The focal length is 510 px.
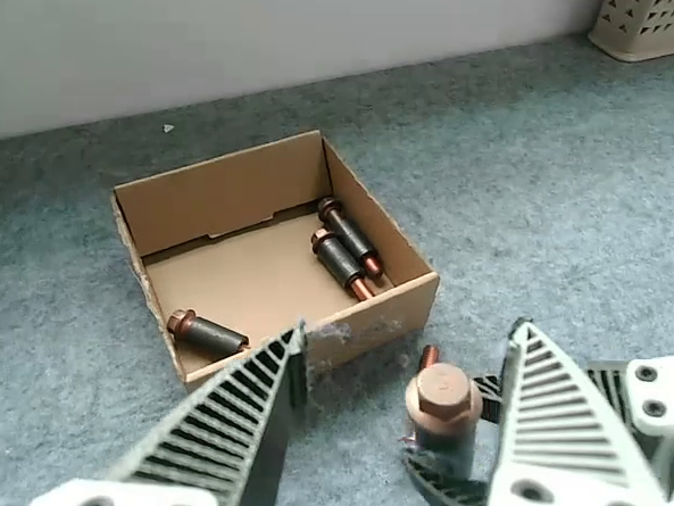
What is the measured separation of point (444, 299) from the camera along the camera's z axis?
34.2cm

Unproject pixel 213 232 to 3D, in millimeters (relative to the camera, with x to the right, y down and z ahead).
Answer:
(-87, -14, 359)

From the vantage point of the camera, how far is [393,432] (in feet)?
0.92

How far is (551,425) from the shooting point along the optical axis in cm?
8.6

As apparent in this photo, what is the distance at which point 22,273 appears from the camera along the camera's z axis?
0.34 meters

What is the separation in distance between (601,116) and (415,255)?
30.7cm

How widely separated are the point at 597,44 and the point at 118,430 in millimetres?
623

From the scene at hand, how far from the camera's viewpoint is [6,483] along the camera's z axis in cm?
25.2

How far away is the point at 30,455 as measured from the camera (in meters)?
0.26

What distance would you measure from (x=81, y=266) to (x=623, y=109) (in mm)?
501

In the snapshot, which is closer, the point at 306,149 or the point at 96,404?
the point at 96,404

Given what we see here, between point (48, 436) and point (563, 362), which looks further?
point (48, 436)

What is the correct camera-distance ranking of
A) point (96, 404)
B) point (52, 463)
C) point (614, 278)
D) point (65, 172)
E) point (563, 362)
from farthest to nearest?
point (65, 172) → point (614, 278) → point (96, 404) → point (52, 463) → point (563, 362)

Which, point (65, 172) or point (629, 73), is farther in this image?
point (629, 73)

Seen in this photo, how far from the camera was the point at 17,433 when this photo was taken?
0.27m

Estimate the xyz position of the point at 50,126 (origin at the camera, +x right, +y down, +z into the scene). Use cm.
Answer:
(-25.2, -11.1, 45.2)

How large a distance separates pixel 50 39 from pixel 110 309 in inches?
9.30

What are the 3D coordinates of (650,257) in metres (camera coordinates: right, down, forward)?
(0.228, 0.003, 0.377)

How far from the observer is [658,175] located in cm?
44.1

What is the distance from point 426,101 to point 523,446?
45.5 cm

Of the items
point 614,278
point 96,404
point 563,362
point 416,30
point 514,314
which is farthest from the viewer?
point 416,30

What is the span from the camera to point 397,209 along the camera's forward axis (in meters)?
0.40

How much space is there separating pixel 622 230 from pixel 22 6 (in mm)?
483
